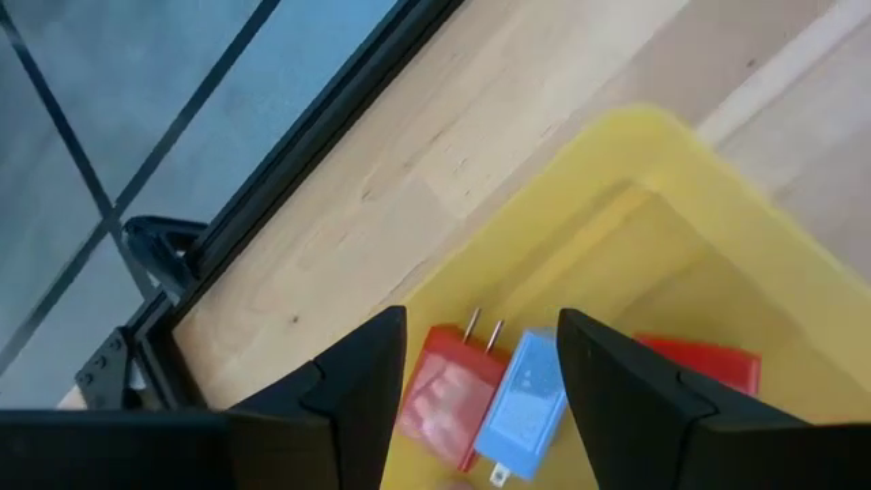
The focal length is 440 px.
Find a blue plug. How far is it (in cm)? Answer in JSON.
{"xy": [524, 400], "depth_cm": 17.9}
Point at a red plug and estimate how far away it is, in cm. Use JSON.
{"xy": [442, 396], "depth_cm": 21.0}
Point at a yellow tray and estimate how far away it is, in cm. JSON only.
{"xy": [640, 178], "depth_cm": 21.3}
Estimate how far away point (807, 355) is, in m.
0.18
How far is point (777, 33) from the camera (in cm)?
19.7
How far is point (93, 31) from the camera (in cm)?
181.3
